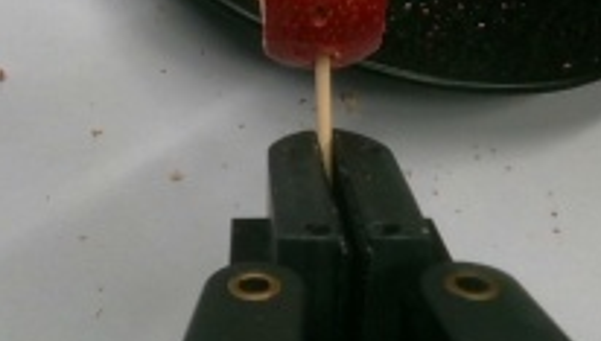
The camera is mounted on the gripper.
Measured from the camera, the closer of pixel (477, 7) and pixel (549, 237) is pixel (549, 237).
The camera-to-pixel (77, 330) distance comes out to 13.3 cm.
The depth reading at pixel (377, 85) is 19.2 cm.
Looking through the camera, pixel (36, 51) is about 17.1 cm away.
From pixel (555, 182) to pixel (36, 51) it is 15.2 cm.
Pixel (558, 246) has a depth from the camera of 17.4 cm.
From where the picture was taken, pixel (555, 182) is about 18.7 cm away.
